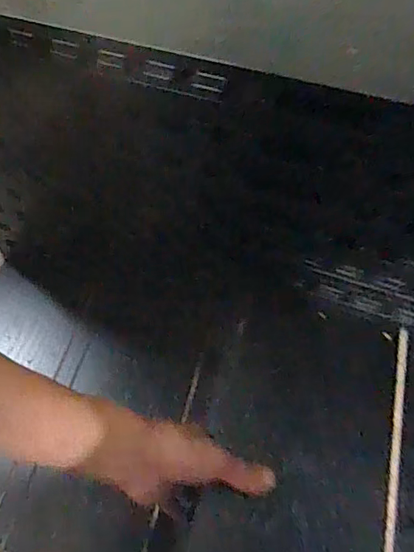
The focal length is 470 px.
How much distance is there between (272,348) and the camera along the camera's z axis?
66.0 centimetres

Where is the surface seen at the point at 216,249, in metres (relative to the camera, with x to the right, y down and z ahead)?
(0.002, -0.032, 0.527)

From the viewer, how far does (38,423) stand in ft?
1.091

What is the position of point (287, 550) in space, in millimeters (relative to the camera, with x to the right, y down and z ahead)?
(79, 312, 595)

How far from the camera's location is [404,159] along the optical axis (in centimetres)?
35.3

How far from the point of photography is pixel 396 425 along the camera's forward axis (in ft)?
1.629

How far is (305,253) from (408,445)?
196mm

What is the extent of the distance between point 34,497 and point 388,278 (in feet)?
1.529

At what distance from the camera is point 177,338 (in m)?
0.671

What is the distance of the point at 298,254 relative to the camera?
0.484 meters

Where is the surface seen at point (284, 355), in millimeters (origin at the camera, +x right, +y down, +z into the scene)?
(89, 100, 659)

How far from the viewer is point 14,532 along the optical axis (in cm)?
53.8

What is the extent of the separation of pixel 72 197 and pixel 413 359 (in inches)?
15.20

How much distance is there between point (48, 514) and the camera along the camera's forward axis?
554mm

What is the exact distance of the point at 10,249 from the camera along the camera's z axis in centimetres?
62.6
